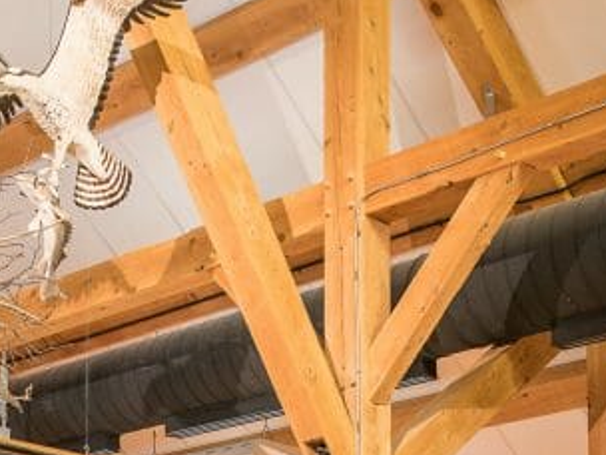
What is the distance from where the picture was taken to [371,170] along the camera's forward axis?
4672mm

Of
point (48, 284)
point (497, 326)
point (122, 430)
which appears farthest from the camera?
point (122, 430)

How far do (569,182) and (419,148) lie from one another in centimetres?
138

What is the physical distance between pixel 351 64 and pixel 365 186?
1.31ft

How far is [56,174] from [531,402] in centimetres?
313

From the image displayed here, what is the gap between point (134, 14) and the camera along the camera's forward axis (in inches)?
160

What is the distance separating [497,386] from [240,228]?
1.33 m

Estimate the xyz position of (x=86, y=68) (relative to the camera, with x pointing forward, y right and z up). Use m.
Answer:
(4.08, -0.62, 0.46)

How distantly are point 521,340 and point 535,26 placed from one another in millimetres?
1154

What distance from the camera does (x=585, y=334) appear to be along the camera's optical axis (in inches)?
186

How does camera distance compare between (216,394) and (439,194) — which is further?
(216,394)

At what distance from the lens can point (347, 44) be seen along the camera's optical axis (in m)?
4.71

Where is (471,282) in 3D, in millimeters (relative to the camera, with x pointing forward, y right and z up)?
(4868, 568, -186)

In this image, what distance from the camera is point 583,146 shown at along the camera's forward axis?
4.20 metres

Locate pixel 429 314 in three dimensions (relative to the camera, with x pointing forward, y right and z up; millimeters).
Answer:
(4384, 385, -265)

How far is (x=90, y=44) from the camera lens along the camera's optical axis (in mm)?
4062

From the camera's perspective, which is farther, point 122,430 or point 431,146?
point 122,430

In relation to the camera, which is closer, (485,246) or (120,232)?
(485,246)

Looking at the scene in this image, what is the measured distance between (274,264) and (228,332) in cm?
123

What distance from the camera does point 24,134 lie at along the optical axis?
21.2 feet

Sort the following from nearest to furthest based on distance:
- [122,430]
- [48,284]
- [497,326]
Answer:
[48,284] < [497,326] < [122,430]

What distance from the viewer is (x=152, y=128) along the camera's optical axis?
618cm

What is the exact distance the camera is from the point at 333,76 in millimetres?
4757
